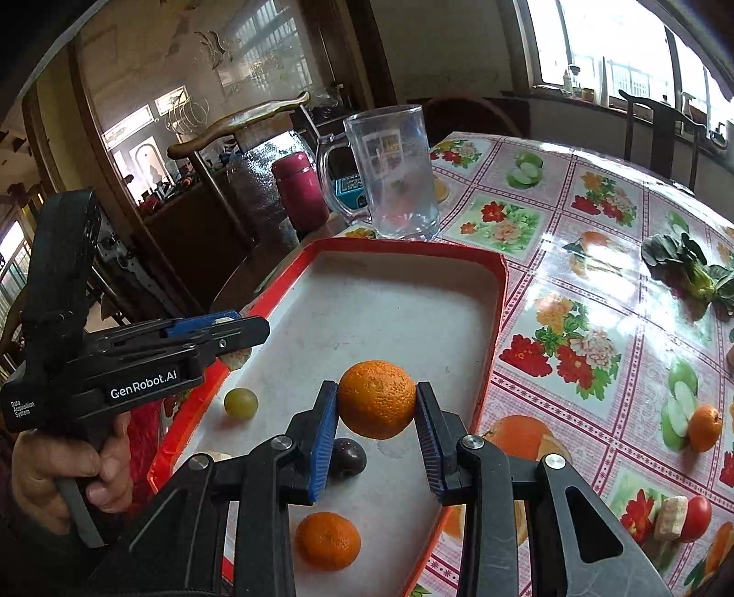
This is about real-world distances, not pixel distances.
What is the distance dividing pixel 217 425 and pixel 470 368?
0.688 ft

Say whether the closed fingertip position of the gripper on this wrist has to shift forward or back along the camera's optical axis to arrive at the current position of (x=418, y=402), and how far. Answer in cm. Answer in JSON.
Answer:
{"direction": "back", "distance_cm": 2.0}

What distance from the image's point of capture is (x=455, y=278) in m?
0.25

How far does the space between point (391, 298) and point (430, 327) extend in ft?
0.16

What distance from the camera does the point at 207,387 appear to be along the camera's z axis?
0.675ft

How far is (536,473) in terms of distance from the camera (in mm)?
66

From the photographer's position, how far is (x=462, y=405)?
0.568 feet

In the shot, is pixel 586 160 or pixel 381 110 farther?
pixel 586 160

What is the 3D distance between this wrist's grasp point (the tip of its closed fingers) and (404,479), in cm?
6.7

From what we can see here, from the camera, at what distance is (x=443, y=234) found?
314 millimetres

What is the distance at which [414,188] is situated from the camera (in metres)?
0.27

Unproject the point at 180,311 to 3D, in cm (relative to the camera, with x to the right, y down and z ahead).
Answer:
(-85.9, -2.1, 103.8)

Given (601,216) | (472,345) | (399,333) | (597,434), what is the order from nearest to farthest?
(597,434), (472,345), (399,333), (601,216)

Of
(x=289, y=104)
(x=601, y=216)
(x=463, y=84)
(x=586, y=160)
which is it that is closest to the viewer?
(x=601, y=216)

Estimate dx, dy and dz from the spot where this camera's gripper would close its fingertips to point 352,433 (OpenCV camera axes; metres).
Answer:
(-0.016, 0.042, 0.049)

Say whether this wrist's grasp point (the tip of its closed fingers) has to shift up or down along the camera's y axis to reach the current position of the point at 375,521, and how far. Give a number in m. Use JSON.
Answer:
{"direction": "down", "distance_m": 0.084}

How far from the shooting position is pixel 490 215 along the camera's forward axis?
313 millimetres

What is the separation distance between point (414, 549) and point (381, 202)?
0.30 metres

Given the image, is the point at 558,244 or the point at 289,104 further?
the point at 289,104

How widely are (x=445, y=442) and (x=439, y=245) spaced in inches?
7.94

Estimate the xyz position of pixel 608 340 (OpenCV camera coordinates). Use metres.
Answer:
(0.190, 0.020, 0.171)

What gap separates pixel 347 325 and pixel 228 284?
0.28 meters

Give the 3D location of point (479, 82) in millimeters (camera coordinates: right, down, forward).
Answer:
(575, -1280, 1074)

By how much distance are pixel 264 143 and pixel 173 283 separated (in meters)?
0.76

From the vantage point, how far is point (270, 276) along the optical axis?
34.5 cm

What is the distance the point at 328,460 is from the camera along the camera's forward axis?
0.09m

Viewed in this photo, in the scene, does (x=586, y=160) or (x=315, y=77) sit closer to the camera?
(x=586, y=160)
